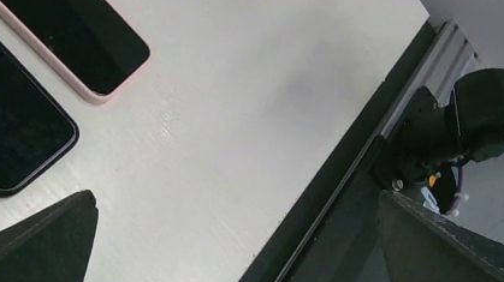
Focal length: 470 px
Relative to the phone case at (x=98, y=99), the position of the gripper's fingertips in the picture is lower.
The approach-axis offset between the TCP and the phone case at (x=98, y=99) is 17.2 centimeters.
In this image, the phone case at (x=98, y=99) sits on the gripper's left.
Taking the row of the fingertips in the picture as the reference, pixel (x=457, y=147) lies above it.
